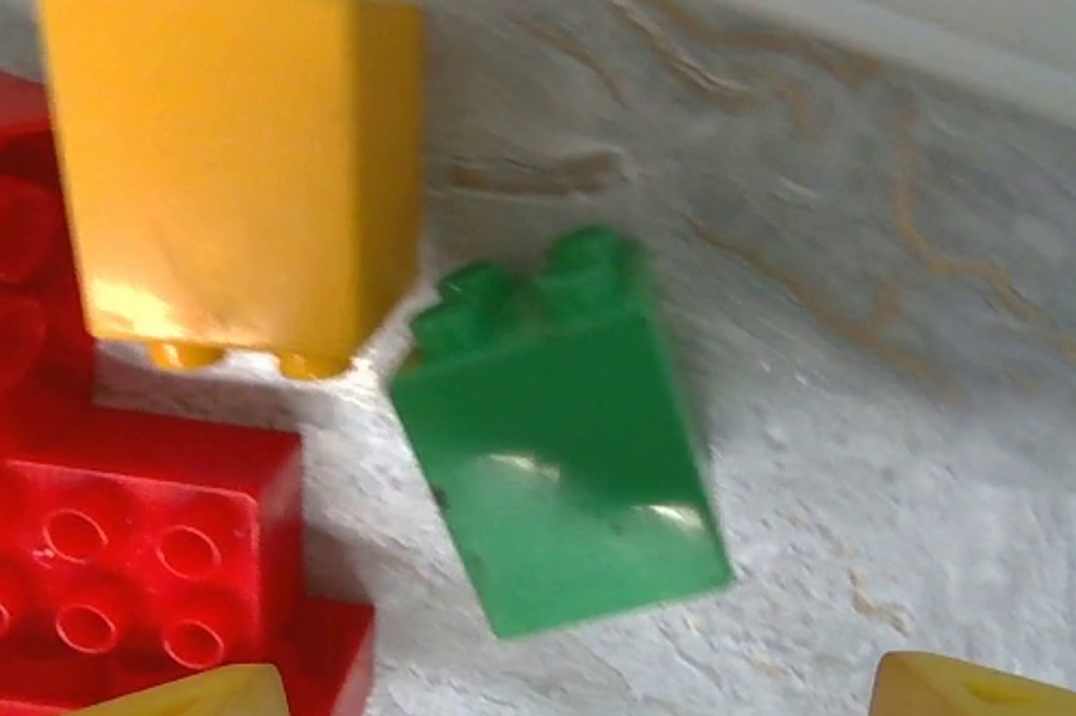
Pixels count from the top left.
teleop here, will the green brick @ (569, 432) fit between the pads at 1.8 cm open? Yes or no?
no

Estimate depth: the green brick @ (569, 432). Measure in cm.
approximately 9.8 cm

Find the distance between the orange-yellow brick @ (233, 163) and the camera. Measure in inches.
approximately 3.4 in

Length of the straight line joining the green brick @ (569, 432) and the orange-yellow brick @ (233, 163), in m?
approximately 0.046 m

